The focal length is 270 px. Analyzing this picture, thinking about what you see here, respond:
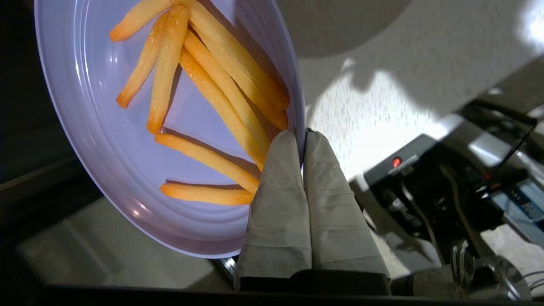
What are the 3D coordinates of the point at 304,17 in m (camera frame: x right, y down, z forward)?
(0.028, -0.122, 0.245)

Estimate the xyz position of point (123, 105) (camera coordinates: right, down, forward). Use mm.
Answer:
(-107, -35, 195)

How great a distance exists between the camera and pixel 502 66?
19.0 centimetres

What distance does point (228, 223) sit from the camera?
174 mm

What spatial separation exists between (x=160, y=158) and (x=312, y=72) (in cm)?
15.8

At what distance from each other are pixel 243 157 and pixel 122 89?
0.104 meters

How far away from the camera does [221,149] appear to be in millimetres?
174

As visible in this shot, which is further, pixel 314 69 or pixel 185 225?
pixel 314 69

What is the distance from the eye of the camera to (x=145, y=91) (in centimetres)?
19.1

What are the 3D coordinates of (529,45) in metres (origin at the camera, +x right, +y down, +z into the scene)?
(0.168, -0.071, 0.179)

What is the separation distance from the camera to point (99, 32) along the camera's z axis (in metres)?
0.183

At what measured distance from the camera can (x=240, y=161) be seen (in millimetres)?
169

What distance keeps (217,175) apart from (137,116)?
0.246 feet

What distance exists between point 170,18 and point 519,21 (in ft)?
0.716

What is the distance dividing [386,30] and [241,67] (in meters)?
0.138

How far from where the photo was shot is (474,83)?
202mm

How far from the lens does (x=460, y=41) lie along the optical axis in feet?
0.642

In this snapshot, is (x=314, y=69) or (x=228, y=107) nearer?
(x=228, y=107)

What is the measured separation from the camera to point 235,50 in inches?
5.73

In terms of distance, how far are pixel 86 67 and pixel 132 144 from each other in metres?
0.062
